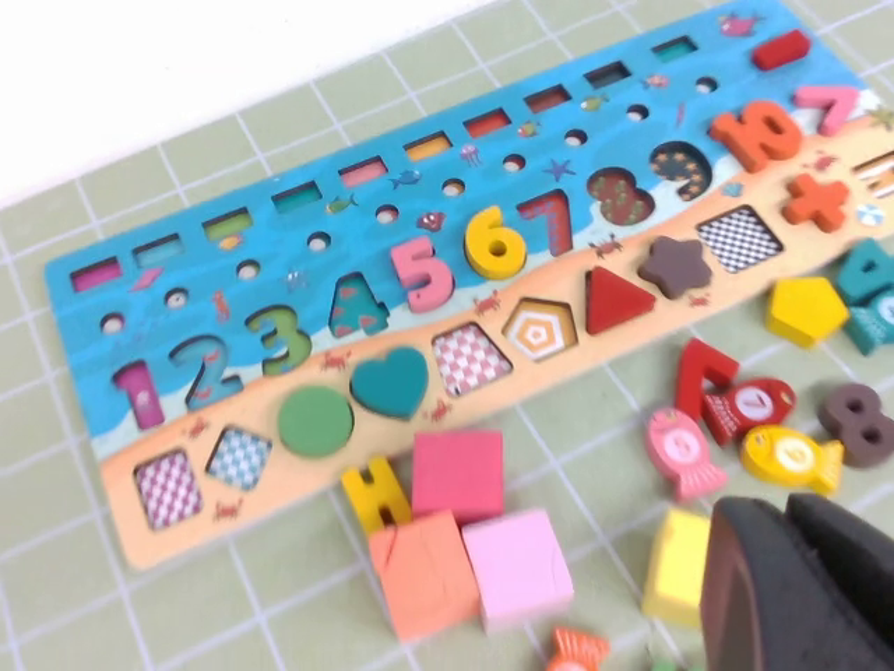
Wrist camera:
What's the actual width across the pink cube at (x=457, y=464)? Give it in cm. 3.6 cm
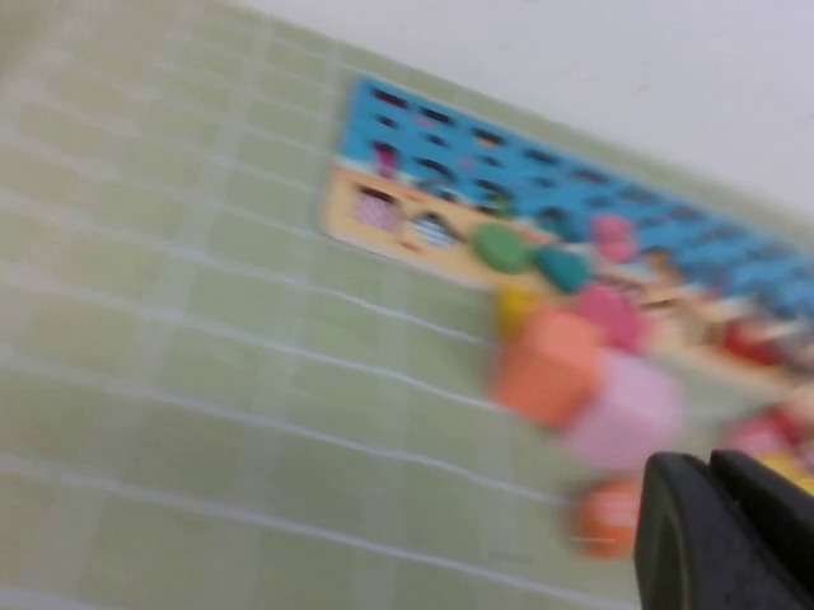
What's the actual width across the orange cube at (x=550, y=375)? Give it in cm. 4.3 cm
